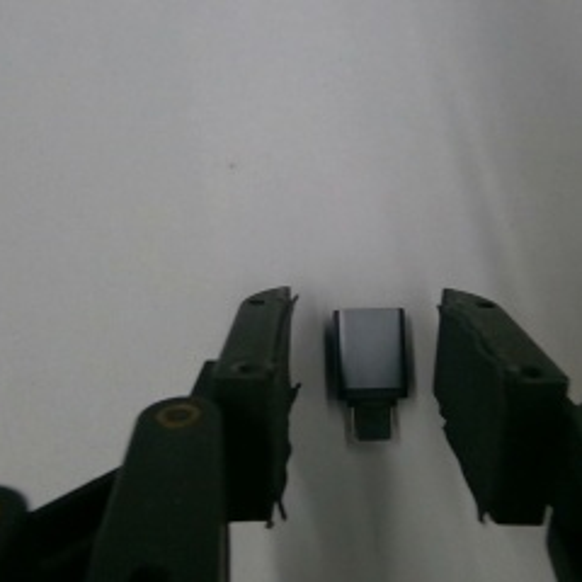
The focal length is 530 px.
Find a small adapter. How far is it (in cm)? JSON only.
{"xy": [367, 331], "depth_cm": 11.1}
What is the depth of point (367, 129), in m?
0.12
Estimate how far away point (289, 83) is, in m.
0.13
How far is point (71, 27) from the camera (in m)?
0.13
